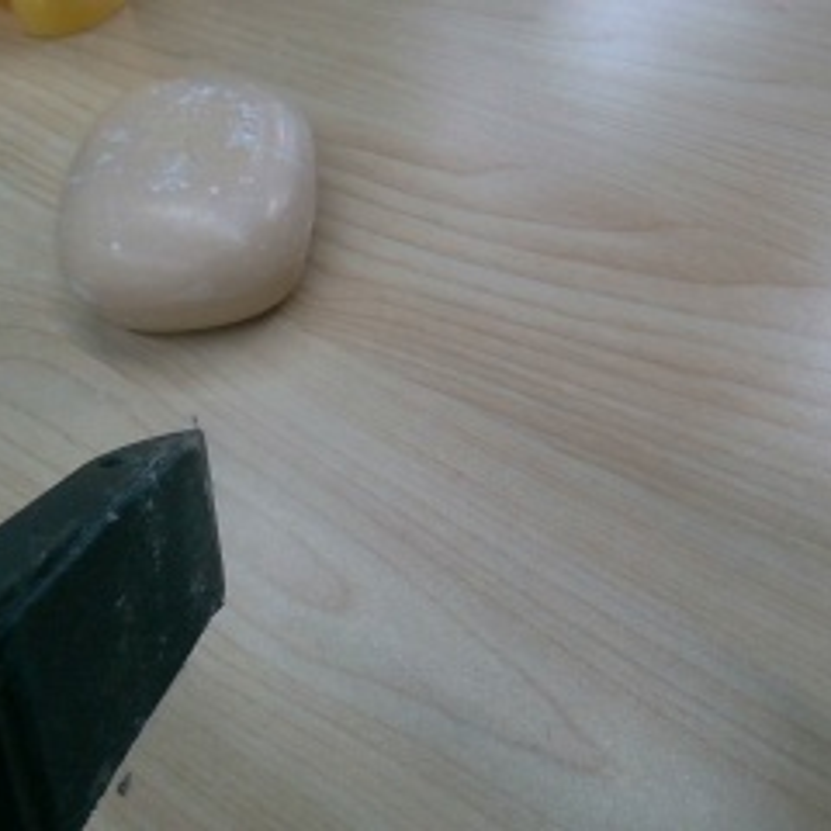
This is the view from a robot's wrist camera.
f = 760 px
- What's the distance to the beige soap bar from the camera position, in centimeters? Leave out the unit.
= 15.8
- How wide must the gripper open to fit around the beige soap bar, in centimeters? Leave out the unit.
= 5.2
